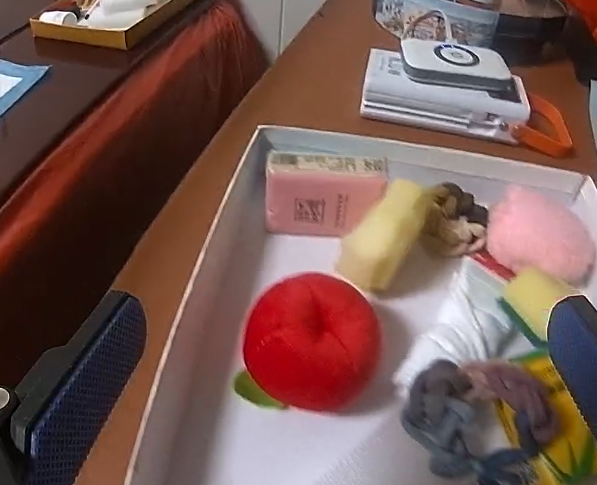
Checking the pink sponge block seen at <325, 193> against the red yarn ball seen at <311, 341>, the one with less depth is the red yarn ball.
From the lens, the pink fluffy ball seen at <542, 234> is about 27 cm away.
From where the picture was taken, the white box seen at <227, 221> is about 29 cm away.
